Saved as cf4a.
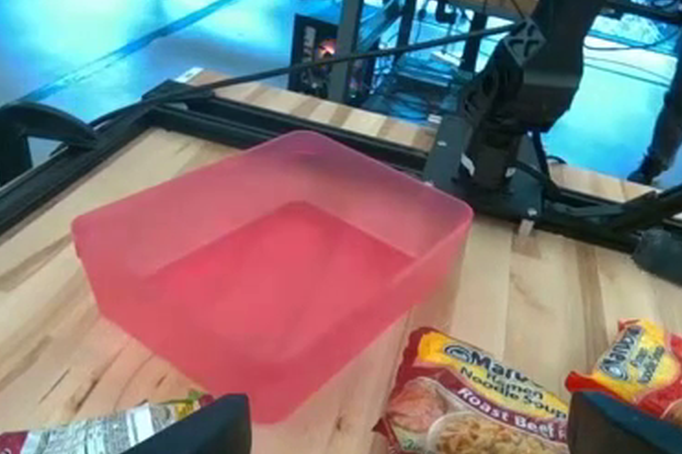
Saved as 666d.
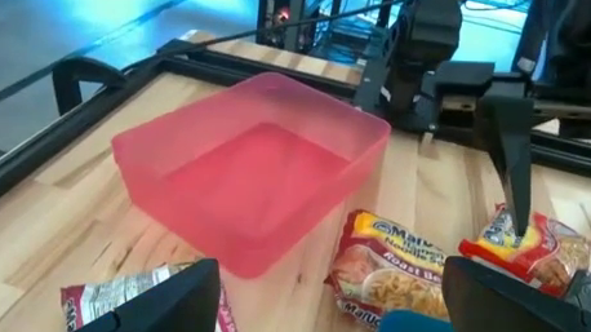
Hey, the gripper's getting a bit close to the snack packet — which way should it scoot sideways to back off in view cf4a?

left

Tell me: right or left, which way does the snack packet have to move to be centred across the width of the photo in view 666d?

left

